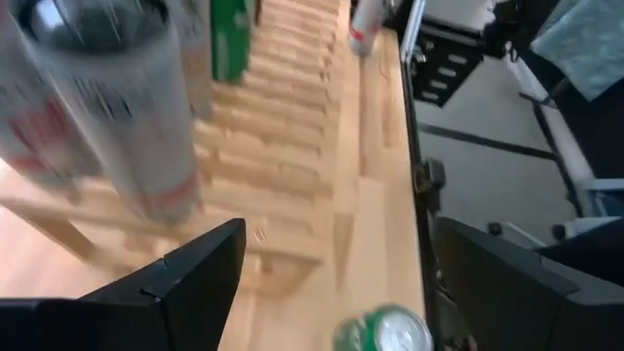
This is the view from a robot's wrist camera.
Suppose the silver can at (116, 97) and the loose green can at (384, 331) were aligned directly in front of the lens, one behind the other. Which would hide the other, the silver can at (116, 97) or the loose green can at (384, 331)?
The silver can.

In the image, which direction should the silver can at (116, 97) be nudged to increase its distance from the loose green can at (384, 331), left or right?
Left.

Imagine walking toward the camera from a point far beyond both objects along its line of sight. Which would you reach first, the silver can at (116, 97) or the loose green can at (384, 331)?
The loose green can.

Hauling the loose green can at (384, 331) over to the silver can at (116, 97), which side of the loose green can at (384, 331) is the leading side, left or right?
Left.

